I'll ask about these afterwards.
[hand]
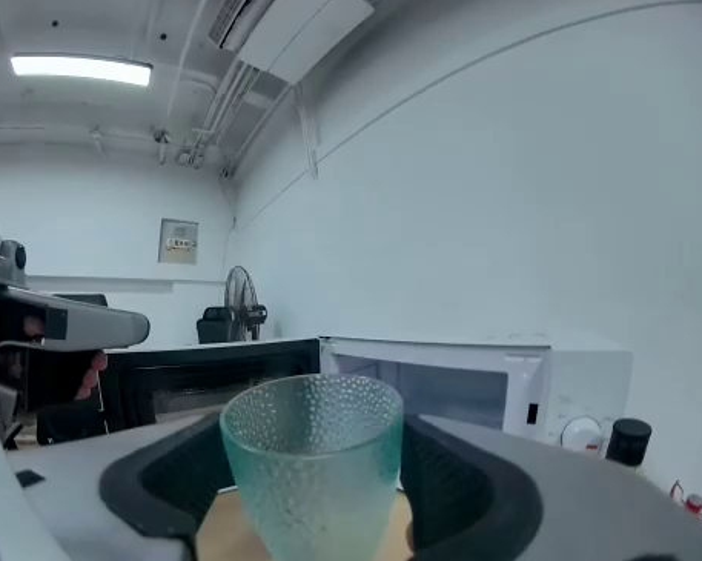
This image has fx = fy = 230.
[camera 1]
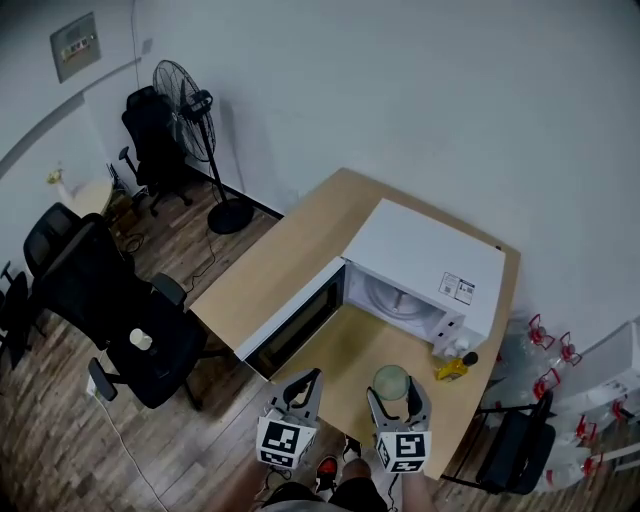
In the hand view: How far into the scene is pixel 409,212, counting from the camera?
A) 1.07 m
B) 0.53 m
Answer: A)
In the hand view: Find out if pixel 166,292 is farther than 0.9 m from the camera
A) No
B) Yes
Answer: B)
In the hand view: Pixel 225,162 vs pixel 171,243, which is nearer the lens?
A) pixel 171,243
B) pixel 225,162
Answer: A)
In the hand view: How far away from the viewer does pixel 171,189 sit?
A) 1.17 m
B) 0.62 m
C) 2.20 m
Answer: C)
